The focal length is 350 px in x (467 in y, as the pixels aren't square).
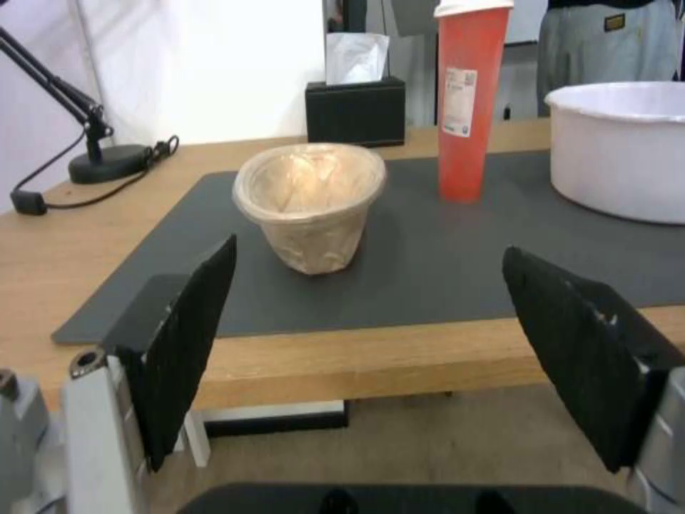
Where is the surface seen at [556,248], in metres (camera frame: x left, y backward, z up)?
(-0.222, -0.354, 0.011)

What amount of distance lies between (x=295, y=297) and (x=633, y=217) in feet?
1.24

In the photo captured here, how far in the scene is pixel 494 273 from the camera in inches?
12.80

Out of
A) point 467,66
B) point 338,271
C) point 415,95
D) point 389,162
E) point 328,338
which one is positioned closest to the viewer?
point 328,338

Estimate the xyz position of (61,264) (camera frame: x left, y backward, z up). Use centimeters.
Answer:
(33.0, -40.2, -0.2)

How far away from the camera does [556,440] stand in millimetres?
1112

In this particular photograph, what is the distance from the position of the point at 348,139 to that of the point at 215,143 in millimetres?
349

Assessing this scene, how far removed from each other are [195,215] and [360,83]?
0.38 m

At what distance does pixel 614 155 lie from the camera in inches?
14.63

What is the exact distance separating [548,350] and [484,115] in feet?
1.19

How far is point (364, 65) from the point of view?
708mm

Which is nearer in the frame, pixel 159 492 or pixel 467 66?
pixel 467 66

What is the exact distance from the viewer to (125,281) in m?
0.36

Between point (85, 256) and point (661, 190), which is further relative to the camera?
point (85, 256)

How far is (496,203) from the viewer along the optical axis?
448 millimetres

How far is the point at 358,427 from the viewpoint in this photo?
3.897 ft

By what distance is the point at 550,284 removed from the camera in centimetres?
10.3

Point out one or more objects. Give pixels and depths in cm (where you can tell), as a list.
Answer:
- beige paper bowl (311,203)
- white plastic bowl (621,147): 36.4 cm
- cup (469,101): 40.7 cm
